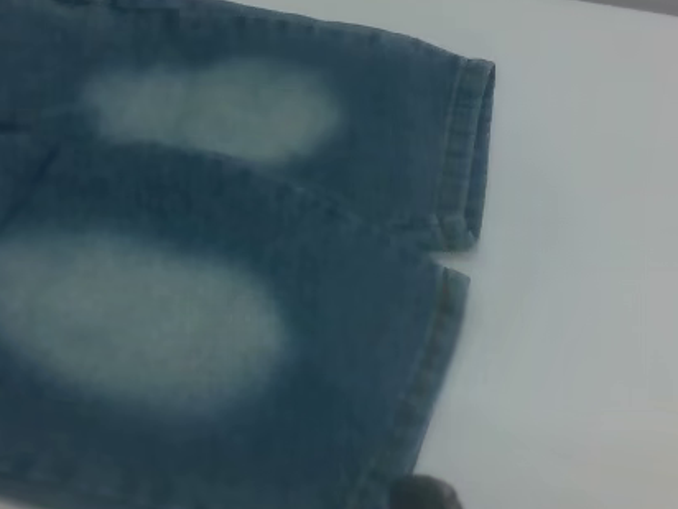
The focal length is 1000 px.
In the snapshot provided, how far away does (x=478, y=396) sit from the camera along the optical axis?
1.686 feet

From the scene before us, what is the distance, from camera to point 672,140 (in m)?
0.651

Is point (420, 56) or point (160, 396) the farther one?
point (420, 56)

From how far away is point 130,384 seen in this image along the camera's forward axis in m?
0.491

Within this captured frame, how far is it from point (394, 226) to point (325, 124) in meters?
0.094

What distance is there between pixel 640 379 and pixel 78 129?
0.355 m

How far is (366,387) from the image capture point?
50.0 centimetres

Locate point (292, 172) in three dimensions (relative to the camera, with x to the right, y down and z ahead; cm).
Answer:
(-2.8, -4.9, 59.1)

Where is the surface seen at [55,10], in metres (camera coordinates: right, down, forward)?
(-0.196, -0.168, 0.688)

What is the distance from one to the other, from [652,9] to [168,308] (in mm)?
481

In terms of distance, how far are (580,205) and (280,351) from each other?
0.215 meters

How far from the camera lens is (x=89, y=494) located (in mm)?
455

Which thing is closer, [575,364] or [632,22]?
[575,364]

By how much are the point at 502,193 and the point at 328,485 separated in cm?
23.1

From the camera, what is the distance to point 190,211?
21.97 inches

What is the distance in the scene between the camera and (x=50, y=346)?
1.654 ft

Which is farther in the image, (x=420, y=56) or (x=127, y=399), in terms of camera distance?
(x=420, y=56)

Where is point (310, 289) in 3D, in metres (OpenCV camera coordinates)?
(-0.015, 0.018, 0.531)

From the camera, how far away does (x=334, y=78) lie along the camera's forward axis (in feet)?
2.141

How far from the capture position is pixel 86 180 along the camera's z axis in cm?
57.4
